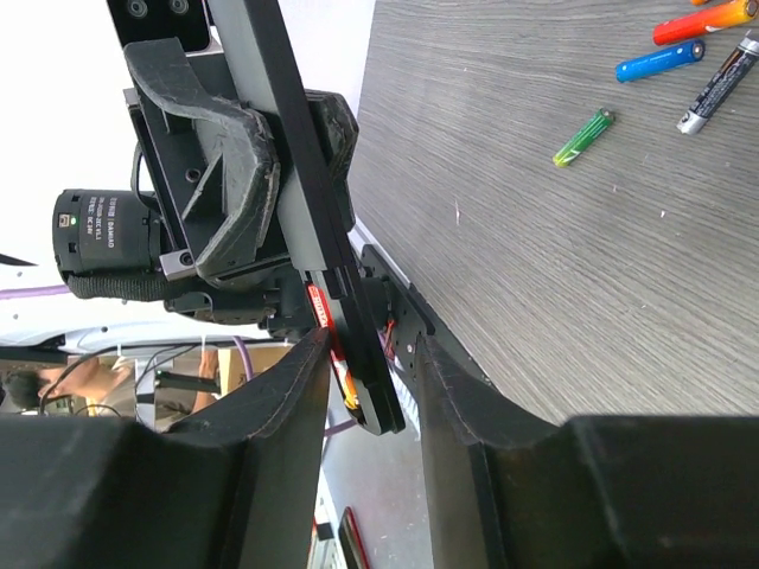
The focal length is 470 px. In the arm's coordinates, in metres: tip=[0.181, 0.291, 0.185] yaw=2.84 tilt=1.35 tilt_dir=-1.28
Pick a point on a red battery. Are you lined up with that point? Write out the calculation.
Red battery: at (320, 308)
Spot straight below the gripper: (715, 334)
Gap right in the image ≈ -0.003 m
Gap up in the image ≈ 0.010 m
Image right, in the arm's axes = (cos(yaw), sin(yaw)) = (cos(2.84), sin(2.84)) = (-0.955, 0.297)
Image up, in the arm's axes = (-sin(yaw), cos(yaw)) = (-0.297, -0.955)
Move = gap right × image right + gap up × image up = -0.003 × (-0.955, 0.297) + 0.010 × (-0.297, -0.955) = (0.000, -0.010) m
Goal = tip + move = (0.181, 0.291) + (0.000, -0.010) = (0.181, 0.281) m
Length of the move = √(0.000² + (-0.010)²) = 0.010 m
Lined up (within 0.02 m)? 0.010 < 0.02, so yes
